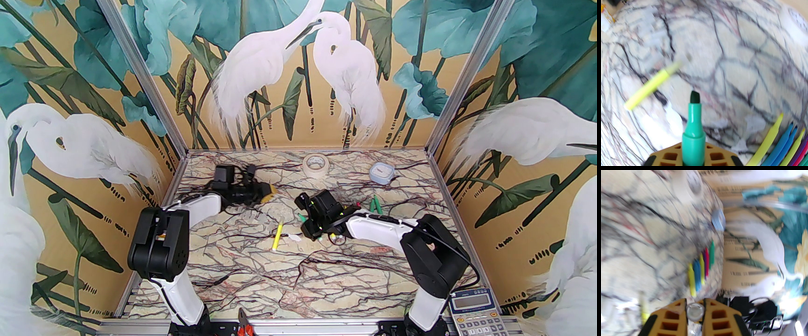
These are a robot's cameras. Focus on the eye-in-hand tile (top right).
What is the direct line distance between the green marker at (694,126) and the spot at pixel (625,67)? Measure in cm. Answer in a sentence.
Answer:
The green marker at (694,126) and the spot at pixel (625,67) sit about 19.8 cm from each other.
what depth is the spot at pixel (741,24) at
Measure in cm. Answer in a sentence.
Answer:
The distance between the lens and the spot at pixel (741,24) is 16.2 cm.
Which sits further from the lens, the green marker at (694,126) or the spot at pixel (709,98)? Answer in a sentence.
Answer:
Looking at the spot at pixel (709,98) and the green marker at (694,126), the one further back is the spot at pixel (709,98).
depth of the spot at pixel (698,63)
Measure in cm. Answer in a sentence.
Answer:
The camera sees the spot at pixel (698,63) at a depth of 15.8 cm.
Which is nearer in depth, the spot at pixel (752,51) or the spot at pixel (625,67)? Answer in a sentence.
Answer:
Of the spot at pixel (625,67) and the spot at pixel (752,51), the one nearer the lens is the spot at pixel (752,51).
